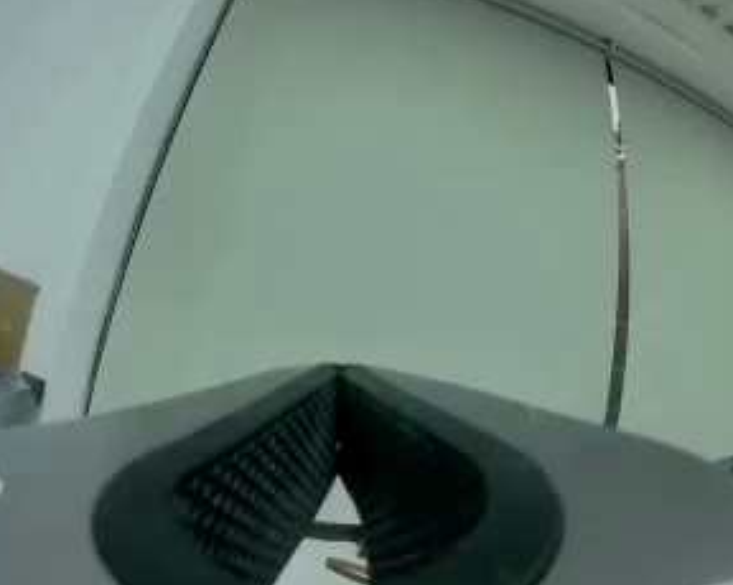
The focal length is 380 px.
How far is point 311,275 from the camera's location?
1126 millimetres

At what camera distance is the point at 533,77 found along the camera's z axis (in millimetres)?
1383

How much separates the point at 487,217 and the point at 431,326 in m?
0.422

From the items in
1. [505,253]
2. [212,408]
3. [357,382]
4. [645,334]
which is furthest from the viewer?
[645,334]

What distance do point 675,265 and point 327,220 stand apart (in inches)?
63.68

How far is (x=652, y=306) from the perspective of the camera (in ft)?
4.947

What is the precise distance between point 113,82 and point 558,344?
5.420 feet

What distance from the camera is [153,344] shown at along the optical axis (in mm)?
1008

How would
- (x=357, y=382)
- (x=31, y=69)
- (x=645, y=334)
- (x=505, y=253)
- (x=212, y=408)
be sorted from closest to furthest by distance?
(x=212, y=408), (x=357, y=382), (x=31, y=69), (x=505, y=253), (x=645, y=334)

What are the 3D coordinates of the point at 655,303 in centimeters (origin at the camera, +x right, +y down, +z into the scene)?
(124.8, 11.3, 151.3)

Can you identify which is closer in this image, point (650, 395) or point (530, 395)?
point (530, 395)

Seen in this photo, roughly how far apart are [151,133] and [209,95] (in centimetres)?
25.0

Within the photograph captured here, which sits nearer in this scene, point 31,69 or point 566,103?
point 31,69

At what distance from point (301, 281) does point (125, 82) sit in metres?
0.745

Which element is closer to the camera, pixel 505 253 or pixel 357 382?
pixel 357 382

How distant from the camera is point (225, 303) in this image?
1.061 m

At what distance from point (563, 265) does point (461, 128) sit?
635mm

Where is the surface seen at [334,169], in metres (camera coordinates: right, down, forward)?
(-0.098, -0.380, 1.149)

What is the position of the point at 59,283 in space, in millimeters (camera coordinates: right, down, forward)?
(-715, 19, 768)

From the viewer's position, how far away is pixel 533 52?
139.7 centimetres

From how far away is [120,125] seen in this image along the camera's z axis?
800 millimetres

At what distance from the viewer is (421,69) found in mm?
1244

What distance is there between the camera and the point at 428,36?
49.63 inches
